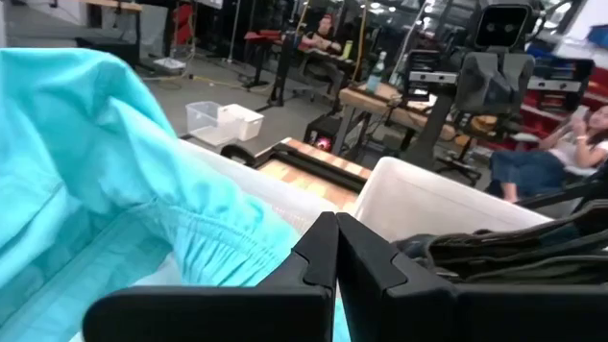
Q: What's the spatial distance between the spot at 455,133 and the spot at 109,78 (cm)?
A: 205.0 centimeters
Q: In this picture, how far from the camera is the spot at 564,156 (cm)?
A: 233.4 centimeters
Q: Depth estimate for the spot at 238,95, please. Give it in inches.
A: 149.8 inches
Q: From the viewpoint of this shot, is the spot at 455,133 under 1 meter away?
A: nope
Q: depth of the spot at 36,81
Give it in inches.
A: 7.2 inches
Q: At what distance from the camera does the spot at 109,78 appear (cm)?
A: 19.9 centimeters
